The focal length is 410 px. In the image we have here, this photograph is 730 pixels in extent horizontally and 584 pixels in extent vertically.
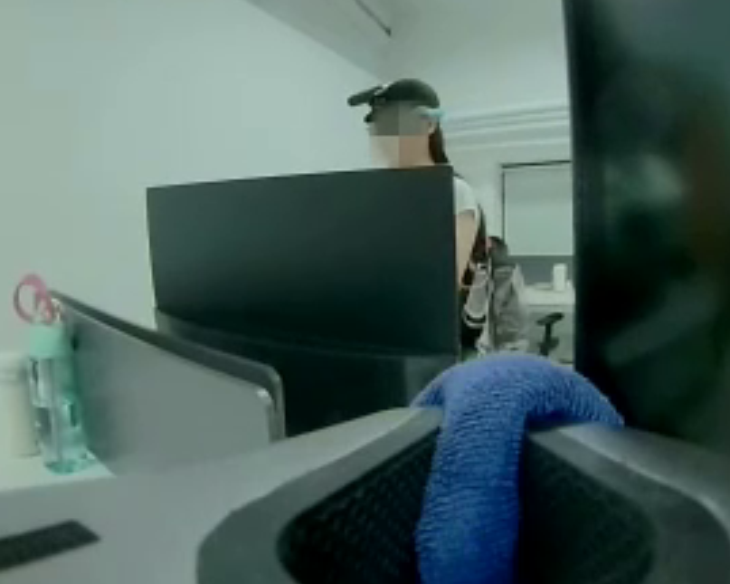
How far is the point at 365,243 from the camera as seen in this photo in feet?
1.661

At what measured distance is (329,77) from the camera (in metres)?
2.668

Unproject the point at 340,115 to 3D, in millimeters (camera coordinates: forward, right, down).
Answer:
(2784, -213, -1236)

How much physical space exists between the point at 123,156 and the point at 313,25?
1.789 metres

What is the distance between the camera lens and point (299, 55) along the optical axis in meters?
2.428

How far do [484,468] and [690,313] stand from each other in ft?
0.191

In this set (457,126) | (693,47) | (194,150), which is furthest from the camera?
(457,126)

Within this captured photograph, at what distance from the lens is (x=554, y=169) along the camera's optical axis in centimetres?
299.5

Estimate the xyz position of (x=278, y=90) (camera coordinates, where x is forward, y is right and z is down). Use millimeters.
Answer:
(2324, -567, -1174)

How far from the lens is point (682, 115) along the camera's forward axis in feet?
0.218

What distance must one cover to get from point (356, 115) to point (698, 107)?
123.63 inches

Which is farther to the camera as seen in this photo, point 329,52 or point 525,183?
point 525,183

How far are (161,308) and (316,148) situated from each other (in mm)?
2058

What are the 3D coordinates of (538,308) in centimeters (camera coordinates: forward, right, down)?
(242.9, 107.3, 12.8)

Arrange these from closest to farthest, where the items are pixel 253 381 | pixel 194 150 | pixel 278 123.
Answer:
pixel 253 381
pixel 194 150
pixel 278 123

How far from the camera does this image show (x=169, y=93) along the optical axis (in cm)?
180.2

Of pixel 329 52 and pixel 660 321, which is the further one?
pixel 329 52

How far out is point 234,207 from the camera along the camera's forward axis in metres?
0.624

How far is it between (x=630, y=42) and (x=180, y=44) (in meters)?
2.288

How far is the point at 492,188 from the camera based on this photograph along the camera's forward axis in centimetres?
328.8

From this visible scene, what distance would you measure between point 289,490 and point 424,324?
1.367 ft

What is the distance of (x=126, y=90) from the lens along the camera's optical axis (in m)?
1.634

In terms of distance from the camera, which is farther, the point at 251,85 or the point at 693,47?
the point at 251,85
